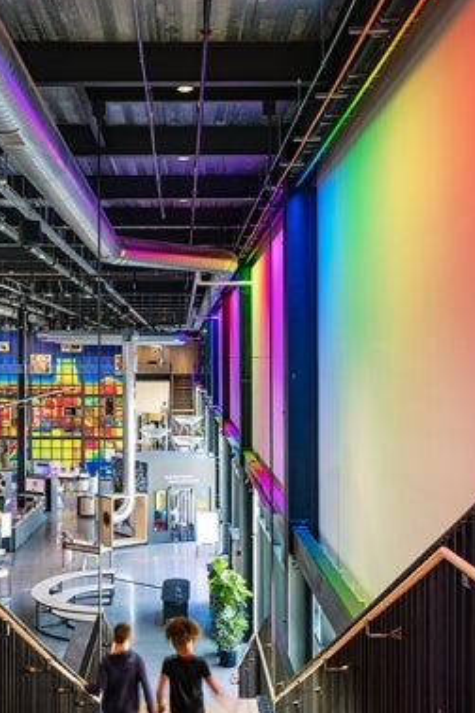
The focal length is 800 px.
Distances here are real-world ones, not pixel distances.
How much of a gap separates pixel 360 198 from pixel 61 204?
104 inches

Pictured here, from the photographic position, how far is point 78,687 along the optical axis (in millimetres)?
6322

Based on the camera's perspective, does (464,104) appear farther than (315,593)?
No

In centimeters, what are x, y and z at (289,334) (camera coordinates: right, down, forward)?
(52, -23, 824)

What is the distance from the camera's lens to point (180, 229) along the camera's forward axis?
13932 mm

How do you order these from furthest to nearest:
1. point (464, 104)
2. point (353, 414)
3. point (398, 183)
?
point (353, 414) → point (398, 183) → point (464, 104)

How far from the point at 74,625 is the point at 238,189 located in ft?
31.0

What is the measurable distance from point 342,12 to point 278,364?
185 inches

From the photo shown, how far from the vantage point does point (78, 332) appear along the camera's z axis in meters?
23.4

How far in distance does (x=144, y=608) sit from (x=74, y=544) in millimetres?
1965

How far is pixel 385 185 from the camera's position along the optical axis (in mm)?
5445

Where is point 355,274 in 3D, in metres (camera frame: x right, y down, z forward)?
(0.92, -0.65, 6.36)

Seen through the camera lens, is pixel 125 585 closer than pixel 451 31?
No

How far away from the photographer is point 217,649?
45.5ft

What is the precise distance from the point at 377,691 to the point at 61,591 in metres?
12.0

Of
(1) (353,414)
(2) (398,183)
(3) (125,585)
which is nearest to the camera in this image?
(2) (398,183)

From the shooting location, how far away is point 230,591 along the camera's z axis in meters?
12.7

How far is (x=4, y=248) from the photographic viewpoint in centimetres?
1477

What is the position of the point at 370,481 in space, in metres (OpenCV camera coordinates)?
(0.97, 0.92, 6.01)

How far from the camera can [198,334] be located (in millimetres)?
31784

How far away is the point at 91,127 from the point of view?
798 cm

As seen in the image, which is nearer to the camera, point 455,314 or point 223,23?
point 455,314

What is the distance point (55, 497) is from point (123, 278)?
1013 cm
